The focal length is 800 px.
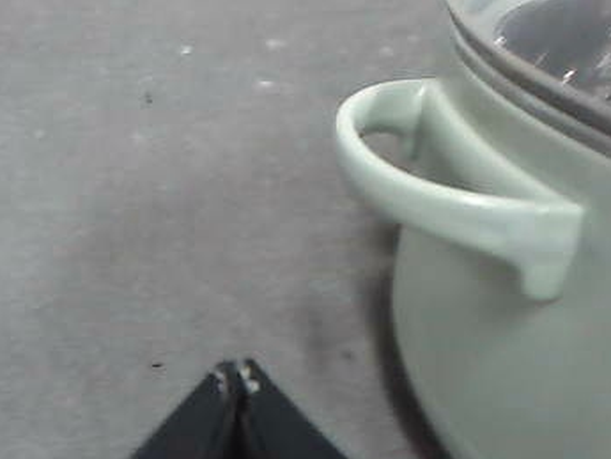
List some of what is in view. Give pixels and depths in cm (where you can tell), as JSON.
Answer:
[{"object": "side handle", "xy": [445, 179]}, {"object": "bare counter", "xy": [11, 186], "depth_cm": 41.2}]

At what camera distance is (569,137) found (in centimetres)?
17.4

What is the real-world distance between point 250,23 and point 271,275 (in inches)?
12.90

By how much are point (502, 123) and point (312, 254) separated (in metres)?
0.18

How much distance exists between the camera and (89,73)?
0.54 m

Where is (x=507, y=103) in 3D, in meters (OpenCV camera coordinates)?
(0.046, -0.029, 0.191)

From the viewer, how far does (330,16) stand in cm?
64.0

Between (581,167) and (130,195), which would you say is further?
(130,195)

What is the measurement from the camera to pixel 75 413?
28.3cm

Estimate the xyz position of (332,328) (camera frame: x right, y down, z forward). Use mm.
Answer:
(11, 40, 327)

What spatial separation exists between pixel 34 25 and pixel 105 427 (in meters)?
0.44

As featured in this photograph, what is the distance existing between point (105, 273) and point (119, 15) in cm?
35.4

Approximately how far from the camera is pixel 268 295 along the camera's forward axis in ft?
1.12

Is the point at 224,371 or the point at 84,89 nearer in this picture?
the point at 224,371

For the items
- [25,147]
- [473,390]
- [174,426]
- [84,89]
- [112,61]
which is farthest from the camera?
[112,61]

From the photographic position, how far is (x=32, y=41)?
590mm

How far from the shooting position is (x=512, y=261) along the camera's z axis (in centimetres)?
17.7

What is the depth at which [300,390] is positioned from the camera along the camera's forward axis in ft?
0.98
